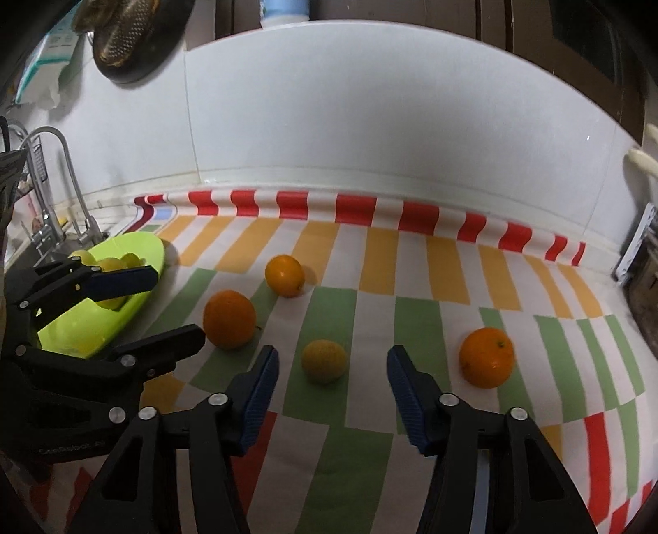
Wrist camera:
1. I'd like the distance from the camera to the yellow fruit near (324, 360).
around 14.2 cm
2. Of the two, pixel (341, 444) and pixel (267, 362), which one is farther back?
pixel (341, 444)
3. Give me the range from the camera to pixel (212, 310).
around 15.1 cm
4. Depth reading at pixel (437, 323)?
around 18.6 cm
5. depth from camera for pixel (345, 459)
around 11.4 cm
6. Distance from camera to pixel (427, 332): does it exceed 38 cm? Reply YES or NO.
NO
7. Could you check if pixel (367, 330) is closer to the camera than 8 cm? Reply YES or NO.
NO
8. Report the point-to-point distance between pixel (437, 323) and pixel (267, 362).
around 14.1 cm
